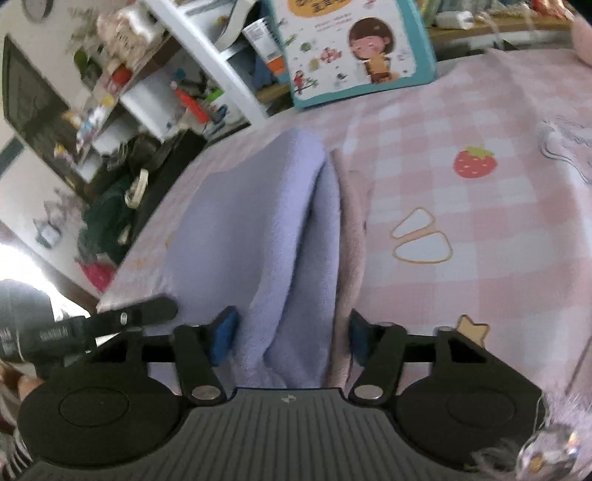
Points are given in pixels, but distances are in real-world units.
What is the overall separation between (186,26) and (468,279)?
23.30 inches

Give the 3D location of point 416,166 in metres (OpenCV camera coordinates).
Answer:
(0.111, -0.068, 0.210)

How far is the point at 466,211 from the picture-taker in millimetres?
157

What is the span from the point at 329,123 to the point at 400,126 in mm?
120

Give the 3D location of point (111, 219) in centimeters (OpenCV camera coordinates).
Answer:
(-44.9, -6.7, 60.6)

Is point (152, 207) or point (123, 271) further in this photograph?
point (152, 207)

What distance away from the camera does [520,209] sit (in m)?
0.130

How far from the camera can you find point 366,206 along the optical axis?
21.6 cm

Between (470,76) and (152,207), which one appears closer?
(470,76)

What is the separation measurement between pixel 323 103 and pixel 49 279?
2693 mm

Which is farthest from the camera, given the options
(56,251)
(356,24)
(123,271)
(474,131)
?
(56,251)

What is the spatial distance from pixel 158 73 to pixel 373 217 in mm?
961

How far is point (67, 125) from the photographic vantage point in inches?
48.69

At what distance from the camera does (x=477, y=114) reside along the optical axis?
0.658 ft

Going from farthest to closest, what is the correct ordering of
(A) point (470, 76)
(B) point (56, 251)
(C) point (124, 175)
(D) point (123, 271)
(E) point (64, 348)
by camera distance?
(B) point (56, 251) → (C) point (124, 175) → (D) point (123, 271) → (A) point (470, 76) → (E) point (64, 348)

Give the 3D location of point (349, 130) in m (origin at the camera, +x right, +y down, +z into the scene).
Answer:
(0.078, -0.141, 0.310)

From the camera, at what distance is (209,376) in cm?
6.2

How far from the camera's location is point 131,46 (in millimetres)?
434

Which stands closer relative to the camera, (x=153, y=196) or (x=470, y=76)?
(x=470, y=76)

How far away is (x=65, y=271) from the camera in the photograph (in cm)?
195.3

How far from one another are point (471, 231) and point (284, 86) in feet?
1.540

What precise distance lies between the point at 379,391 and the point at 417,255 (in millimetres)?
127

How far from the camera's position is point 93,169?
3.832 feet
